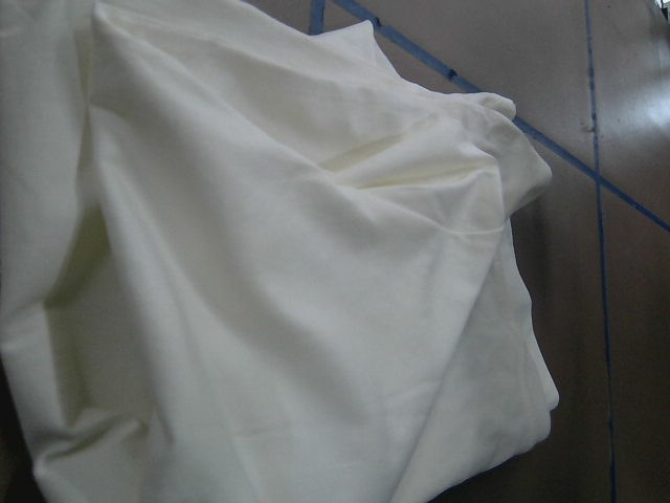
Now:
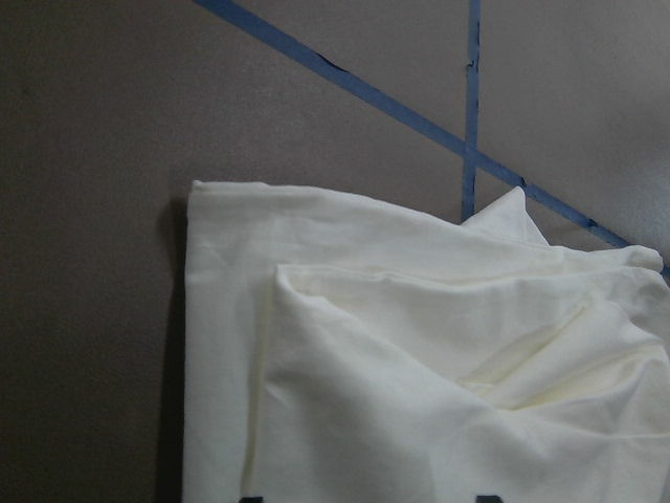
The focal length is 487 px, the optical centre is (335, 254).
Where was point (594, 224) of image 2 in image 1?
[454, 75]
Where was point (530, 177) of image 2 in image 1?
[386, 19]
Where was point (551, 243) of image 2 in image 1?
[404, 78]
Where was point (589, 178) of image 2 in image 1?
[452, 33]
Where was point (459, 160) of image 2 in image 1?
out of view
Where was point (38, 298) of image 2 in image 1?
out of view
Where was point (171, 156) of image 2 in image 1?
out of view
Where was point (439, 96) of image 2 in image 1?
out of view
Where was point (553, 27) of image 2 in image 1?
out of view
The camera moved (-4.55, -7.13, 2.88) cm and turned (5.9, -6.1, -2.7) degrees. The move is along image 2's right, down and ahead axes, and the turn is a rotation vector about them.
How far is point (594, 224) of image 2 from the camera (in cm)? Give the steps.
Match in image 1: (454, 75)
Lens distortion: small
Corrected for the turn = (454, 75) rotated by (-5.9, 6.1, 2.7) degrees = (513, 132)
Disparity in y = 132 − 224 = -92 px
Pixels from centre = 132 − 254 = -122 px
Depth = (focal length × move down − pixels from centre × move ahead) / disparity = (487 × (-7.13) − (-122) × 2.88) / (-92) = (-3472.31 − (-351.36)) / (-92) = -3120.95 / (-92) = 33.9 cm
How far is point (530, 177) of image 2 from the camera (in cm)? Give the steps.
Match in image 1: (386, 19)
Lens distortion: small
Corrected for the turn = (386, 19) rotated by (-5.9, 6.1, 2.7) degrees = (446, 78)
Disparity in y = 78 − 177 = -99 px
Pixels from centre = 78 − 254 = -176 px
Depth = (focal length × move down − pixels from centre × move ahead) / disparity = (487 × (-7.13) − (-176) × 2.88) / (-99) = (-3472.31 − (-506.88)) / (-99) = -2965.43 / (-99) = 30.0 cm
